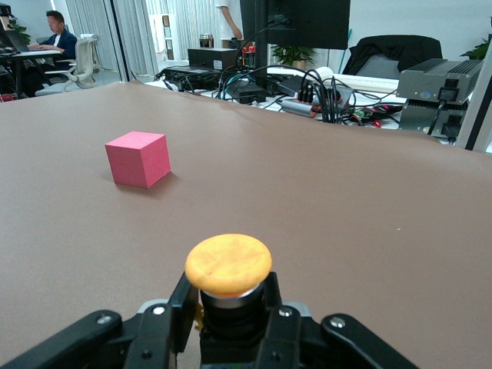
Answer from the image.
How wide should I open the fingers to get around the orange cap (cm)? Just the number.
3.8
